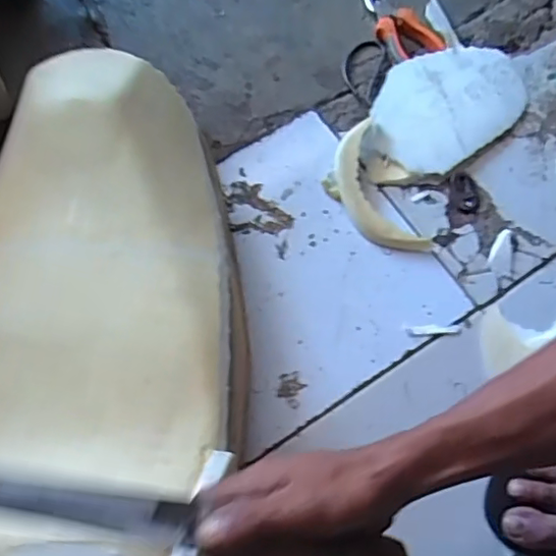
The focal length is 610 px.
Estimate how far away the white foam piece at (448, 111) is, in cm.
70.0
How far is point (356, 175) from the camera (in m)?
0.640
